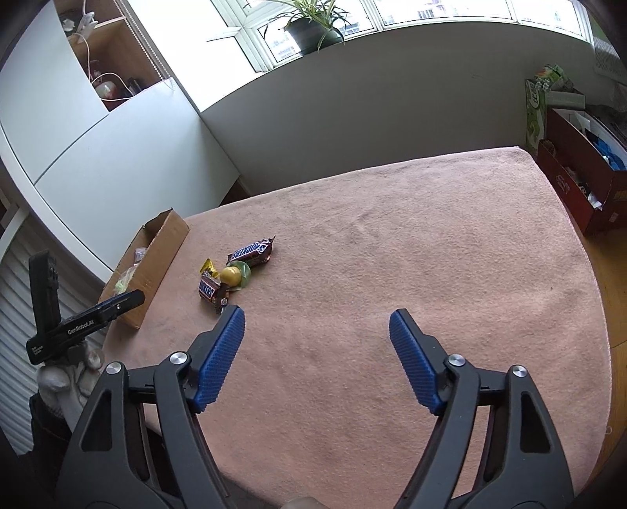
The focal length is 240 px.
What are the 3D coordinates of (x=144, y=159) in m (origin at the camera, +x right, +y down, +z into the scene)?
(-0.510, -0.261, 0.556)

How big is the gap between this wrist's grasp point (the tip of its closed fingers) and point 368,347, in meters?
0.077

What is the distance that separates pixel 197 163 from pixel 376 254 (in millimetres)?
763

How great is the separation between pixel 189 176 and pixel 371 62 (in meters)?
0.676

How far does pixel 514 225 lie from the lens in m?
0.177

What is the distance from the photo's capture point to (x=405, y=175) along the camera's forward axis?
0.967 ft

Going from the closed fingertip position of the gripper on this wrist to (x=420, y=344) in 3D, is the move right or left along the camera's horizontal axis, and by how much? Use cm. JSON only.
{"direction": "right", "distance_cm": 3.9}

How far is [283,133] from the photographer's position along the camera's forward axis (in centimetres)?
76.2

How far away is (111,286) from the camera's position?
0.408 metres

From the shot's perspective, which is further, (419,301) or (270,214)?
(270,214)

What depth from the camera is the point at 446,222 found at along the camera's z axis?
222mm

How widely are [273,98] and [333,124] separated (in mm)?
212

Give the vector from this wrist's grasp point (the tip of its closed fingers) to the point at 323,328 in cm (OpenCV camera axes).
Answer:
(0.7, 3.6, 7.8)

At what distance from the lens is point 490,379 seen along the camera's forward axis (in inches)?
2.36

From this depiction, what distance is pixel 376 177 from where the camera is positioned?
1.043 feet

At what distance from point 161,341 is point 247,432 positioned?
0.211 meters

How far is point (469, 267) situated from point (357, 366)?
127 mm

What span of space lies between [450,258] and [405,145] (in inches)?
24.80

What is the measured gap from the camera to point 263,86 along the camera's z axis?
0.635 m

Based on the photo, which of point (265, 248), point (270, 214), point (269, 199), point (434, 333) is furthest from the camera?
point (269, 199)

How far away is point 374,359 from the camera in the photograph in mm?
169

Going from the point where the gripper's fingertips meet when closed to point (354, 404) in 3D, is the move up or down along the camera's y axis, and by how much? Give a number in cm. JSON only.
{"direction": "down", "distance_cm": 8.1}

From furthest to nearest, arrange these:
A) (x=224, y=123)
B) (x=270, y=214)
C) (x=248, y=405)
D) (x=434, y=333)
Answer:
(x=224, y=123), (x=270, y=214), (x=248, y=405), (x=434, y=333)

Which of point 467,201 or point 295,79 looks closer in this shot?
point 467,201

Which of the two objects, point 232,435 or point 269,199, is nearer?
point 232,435

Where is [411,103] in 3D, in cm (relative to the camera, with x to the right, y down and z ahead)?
(28.6, -42.6, 58.2)

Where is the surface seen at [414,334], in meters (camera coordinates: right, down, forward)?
(0.040, 0.035, 0.087)
